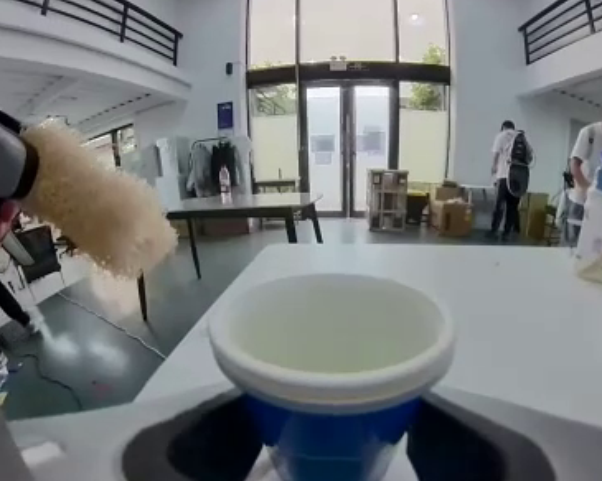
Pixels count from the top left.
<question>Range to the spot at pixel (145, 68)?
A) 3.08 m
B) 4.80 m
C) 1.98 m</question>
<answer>A</answer>
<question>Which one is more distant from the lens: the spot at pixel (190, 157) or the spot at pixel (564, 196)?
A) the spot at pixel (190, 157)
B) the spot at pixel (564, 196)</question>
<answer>A</answer>
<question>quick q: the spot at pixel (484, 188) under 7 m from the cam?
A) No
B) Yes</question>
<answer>B</answer>
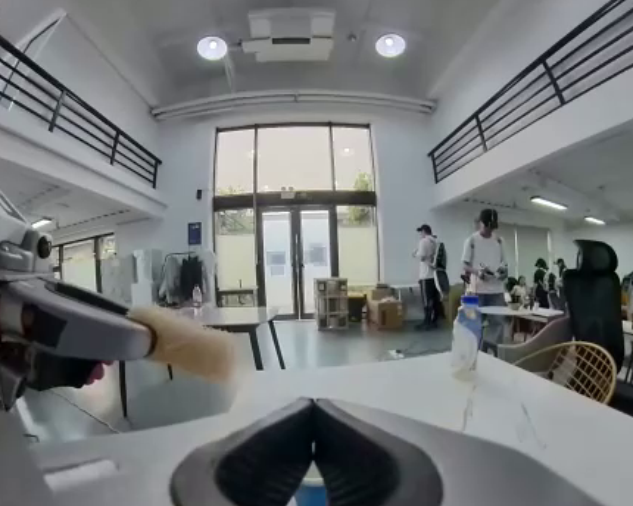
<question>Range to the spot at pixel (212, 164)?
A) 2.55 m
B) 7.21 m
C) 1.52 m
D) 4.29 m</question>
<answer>D</answer>
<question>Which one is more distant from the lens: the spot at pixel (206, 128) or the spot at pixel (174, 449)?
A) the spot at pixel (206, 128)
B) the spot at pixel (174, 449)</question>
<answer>A</answer>
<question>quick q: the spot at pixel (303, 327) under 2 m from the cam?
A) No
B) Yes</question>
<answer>A</answer>
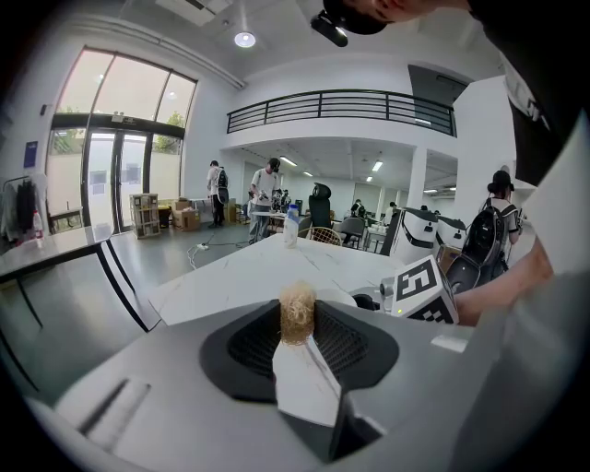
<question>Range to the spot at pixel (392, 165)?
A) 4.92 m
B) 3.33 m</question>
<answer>B</answer>
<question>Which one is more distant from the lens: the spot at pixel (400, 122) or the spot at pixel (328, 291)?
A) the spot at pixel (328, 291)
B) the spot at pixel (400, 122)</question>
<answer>B</answer>
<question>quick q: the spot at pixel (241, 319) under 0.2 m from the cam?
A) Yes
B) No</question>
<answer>A</answer>
